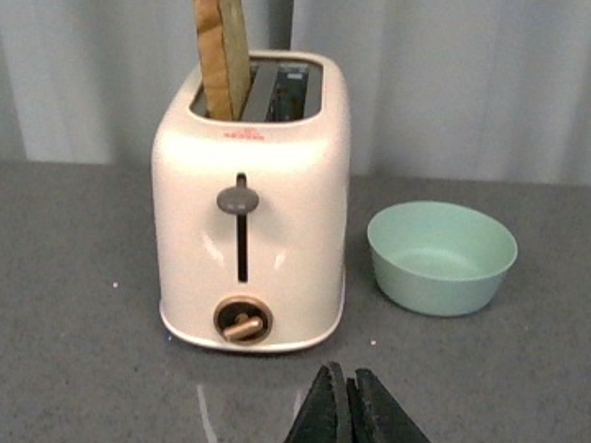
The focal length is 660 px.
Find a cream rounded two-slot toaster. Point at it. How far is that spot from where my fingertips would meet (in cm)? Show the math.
Where the fingertips would meet: at (339, 390), depth ≈ 10.2 cm
Cream rounded two-slot toaster: at (251, 189), depth ≈ 37.5 cm
Forward = object depth - fingertip depth = 37.5 - 10.2 = 27.3 cm
Right of the fingertips ≈ -2.6 cm
Down from the fingertips ≈ -5.7 cm
Straight-line distance = sqrt(forward^2 + right^2 + down^2) = sqrt(27.3^2 + (-2.6)^2 + (-5.7)^2) = 28.0 cm
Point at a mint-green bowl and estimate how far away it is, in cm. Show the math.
Location: (444, 258)
Edges: (373, 259), (514, 259)
Size in the image = 514 - 373 = 141 px
True size ≈ 11.2 cm
Distance from the camera = focal length * true size / size in the image = 660 * 11.2 / 141 = 52.4 cm
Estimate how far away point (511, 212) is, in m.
0.673
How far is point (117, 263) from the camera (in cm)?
56.6
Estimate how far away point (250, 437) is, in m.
0.405
